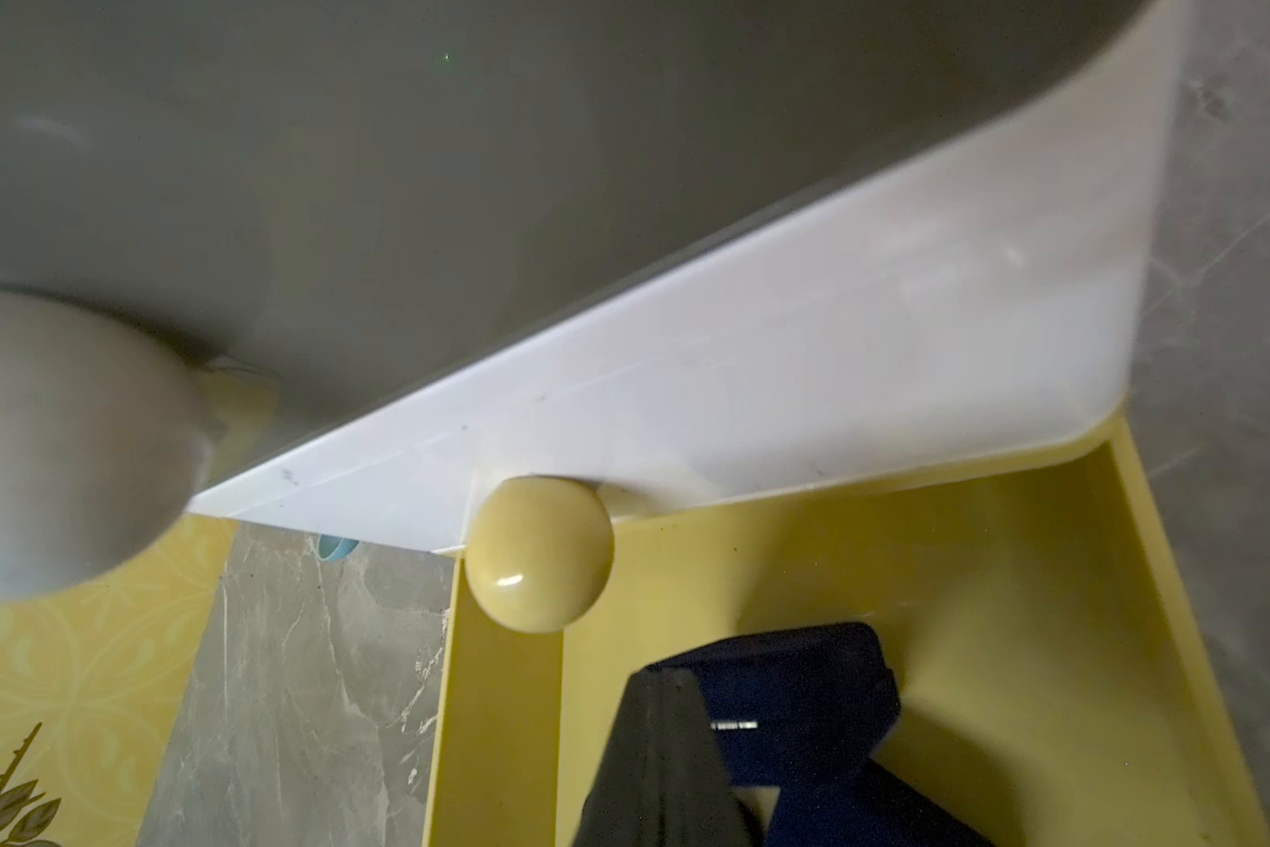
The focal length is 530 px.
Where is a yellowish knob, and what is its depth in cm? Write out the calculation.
Position in the image: (538, 558)
Endpoints: (464, 555), (612, 555)
Size in pixels = 612 - 464 = 148 px
Physical size: about 2.8 cm
Depth = focal length * physical size / size in pixels = 530 * 2.8 / 148 = 10.0 cm
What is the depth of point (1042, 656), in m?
0.13
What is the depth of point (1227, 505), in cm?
12.7
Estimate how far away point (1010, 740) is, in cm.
13.4
